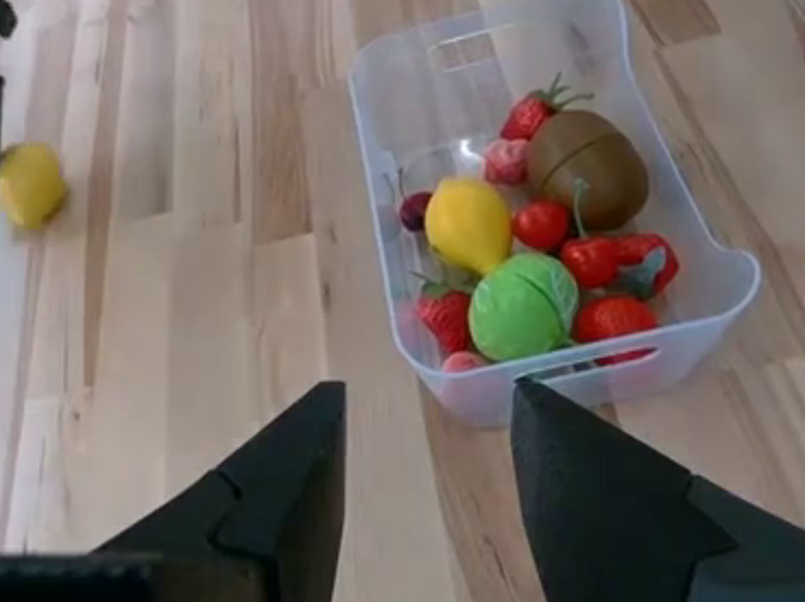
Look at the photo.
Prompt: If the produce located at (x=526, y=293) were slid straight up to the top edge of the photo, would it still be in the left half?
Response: no

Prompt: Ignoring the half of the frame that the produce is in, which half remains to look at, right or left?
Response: left

